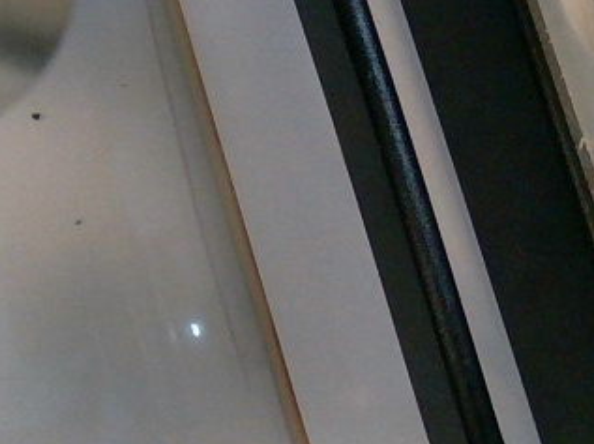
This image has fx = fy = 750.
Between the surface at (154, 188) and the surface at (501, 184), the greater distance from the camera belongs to the surface at (154, 188).
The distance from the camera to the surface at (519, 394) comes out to five inches.
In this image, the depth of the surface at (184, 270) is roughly eleven inches.
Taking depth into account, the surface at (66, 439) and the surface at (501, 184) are seven inches apart.
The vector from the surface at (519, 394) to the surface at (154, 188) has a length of seven inches.
